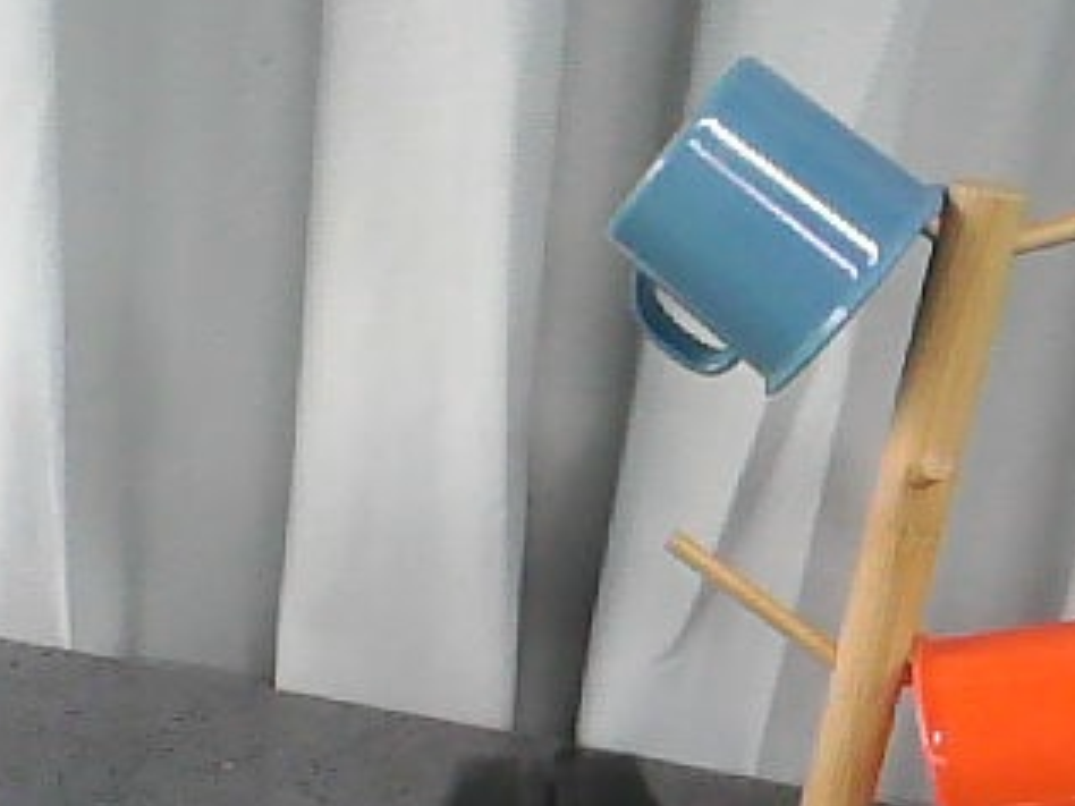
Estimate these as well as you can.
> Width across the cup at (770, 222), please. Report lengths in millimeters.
Around 64 mm, I'd say.
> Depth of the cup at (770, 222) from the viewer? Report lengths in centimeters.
About 44.1 cm from the camera.
